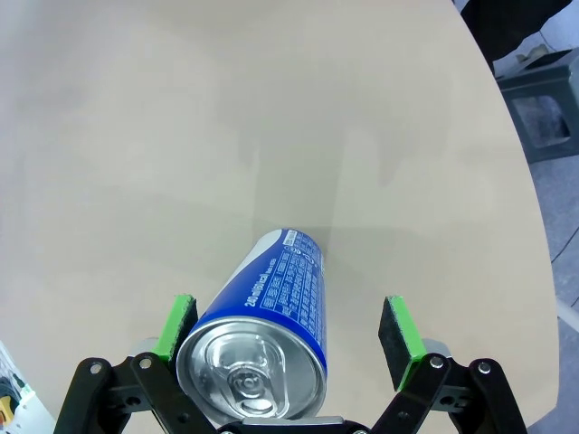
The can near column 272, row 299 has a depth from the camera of 11.3 centimeters.
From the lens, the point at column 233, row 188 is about 22.2 centimeters away.
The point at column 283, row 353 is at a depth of 10.1 centimeters.
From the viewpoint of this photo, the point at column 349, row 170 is 21.3 centimeters away.
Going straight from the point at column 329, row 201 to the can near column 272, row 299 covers 11.8 centimeters.
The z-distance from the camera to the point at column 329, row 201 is 21.8 centimeters.
